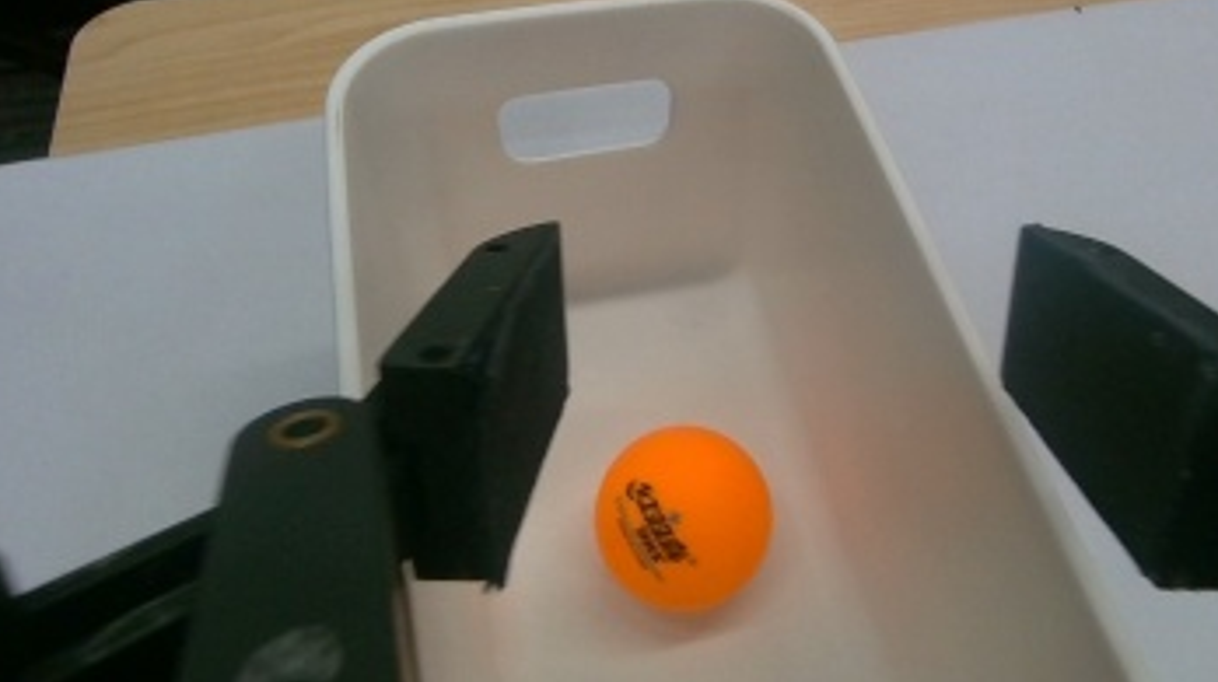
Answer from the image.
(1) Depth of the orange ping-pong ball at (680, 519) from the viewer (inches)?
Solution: 6.6 inches
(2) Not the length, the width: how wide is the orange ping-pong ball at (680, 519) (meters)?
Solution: 0.040 meters
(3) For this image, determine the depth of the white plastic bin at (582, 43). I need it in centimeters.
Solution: 16.3 centimeters
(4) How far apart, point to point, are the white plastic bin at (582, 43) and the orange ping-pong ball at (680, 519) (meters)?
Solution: 0.106 meters
